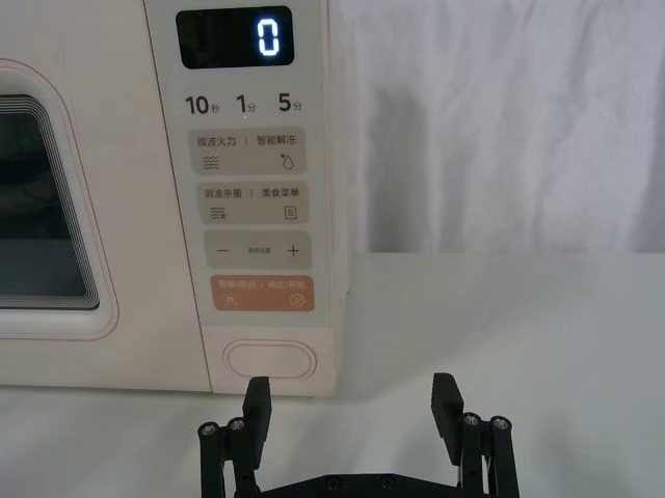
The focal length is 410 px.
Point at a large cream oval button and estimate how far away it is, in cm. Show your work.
Position in the image: (250, 358)
Edges: (224, 358), (315, 361)
Span in pixels = sqrt((315 - 224)^2 + (361 - 358)^2) = 91 px
Physical span ≈ 5.6 cm
Depth = focal length * physical span / span in pixels = 410 * 5.6 / 91 = 25.2 cm
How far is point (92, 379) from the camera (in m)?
0.27
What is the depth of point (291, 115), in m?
0.19
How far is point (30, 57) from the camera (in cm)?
19.3
